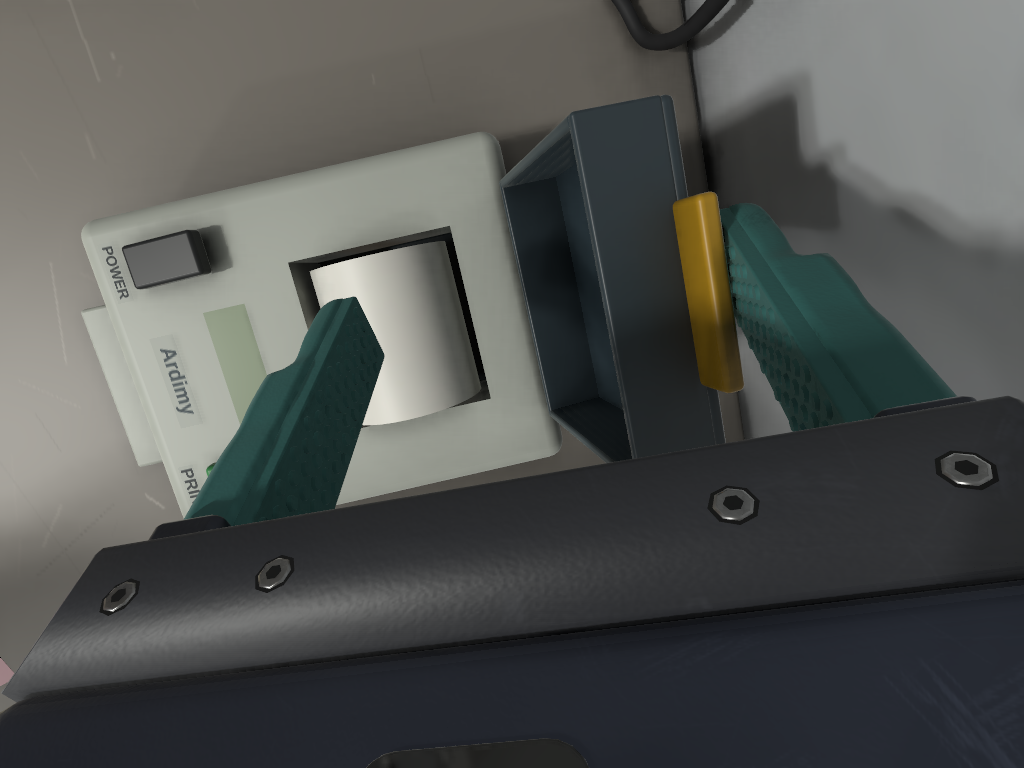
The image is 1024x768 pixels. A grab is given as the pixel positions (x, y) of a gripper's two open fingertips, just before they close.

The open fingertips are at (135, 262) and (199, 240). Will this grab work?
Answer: No

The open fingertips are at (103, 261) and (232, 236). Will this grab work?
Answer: Yes

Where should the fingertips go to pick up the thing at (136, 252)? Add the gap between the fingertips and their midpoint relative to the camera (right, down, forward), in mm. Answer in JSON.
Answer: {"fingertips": [[154, 205], [187, 312]], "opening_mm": 39, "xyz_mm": [-124, -45, 217]}

